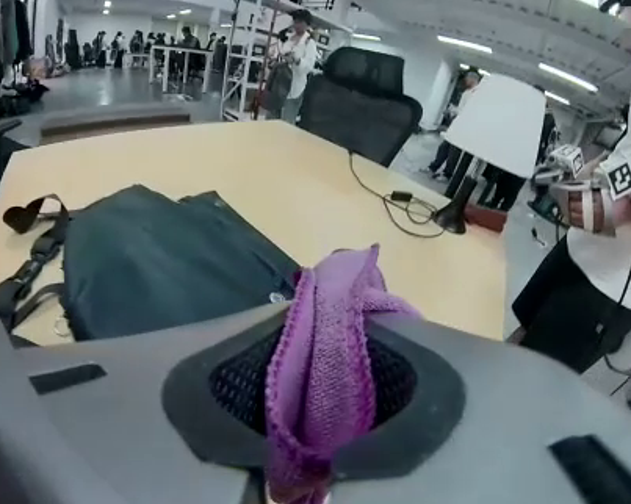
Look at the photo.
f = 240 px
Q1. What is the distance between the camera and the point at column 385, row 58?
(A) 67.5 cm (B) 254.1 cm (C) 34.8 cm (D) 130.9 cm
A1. A

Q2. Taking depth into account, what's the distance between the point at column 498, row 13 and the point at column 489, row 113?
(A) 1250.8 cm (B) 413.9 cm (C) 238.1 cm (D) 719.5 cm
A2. B

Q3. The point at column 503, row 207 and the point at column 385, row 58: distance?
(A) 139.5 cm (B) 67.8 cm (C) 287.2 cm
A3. C

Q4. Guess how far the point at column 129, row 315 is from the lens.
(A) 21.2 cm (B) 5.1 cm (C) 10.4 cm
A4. A

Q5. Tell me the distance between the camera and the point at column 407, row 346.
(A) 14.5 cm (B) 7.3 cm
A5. B

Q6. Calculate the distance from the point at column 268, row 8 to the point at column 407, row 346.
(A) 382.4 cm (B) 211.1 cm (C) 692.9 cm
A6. A

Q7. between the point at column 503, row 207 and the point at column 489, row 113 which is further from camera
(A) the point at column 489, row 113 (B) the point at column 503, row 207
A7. B

